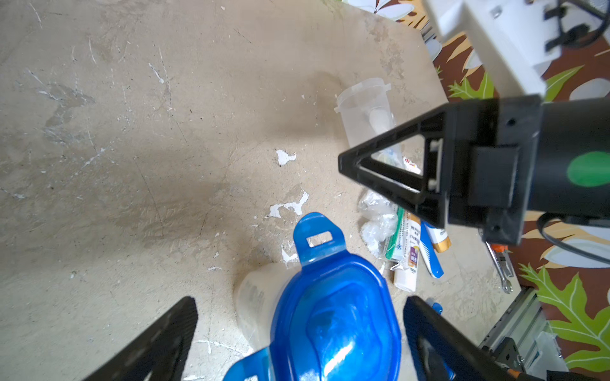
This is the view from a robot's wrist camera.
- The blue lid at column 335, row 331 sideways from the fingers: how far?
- 1.6 centimeters to the right
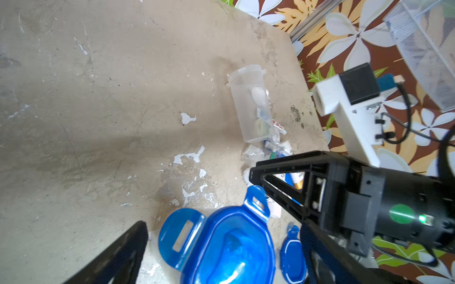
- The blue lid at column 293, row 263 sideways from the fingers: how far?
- 14.5 centimeters to the right
